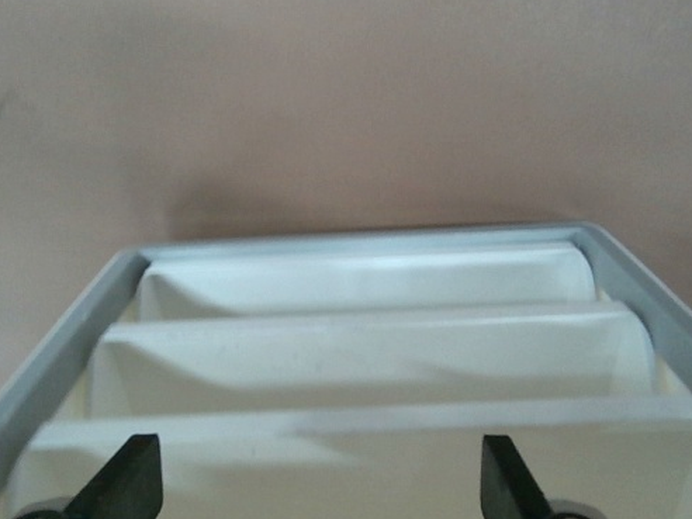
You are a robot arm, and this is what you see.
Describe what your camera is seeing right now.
A grey-framed unit with several stacked white panels or drawers stands against a plain brownish wall, with two dark gripper fingers at the bottom of the view.
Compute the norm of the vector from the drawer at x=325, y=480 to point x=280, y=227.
17.2 centimeters
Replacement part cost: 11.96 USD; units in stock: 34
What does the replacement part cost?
The replacement part costs 11.96 USD.
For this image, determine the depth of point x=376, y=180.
31.9 centimeters
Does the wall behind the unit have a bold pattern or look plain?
It looks plain.
